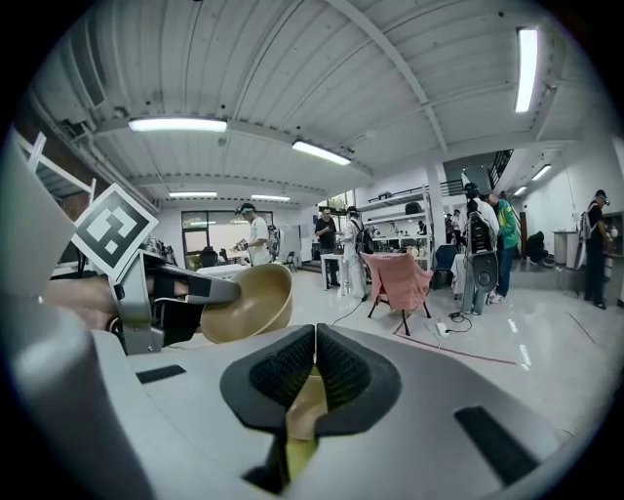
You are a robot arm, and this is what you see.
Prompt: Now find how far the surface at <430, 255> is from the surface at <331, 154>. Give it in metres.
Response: 2.63 m

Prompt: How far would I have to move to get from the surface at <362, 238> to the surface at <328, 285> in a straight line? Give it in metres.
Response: 1.44 m

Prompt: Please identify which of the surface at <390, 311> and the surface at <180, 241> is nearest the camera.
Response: the surface at <390, 311>

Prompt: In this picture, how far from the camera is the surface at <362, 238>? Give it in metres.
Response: 2.37 m

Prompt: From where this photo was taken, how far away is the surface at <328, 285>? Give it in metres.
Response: 3.31 m

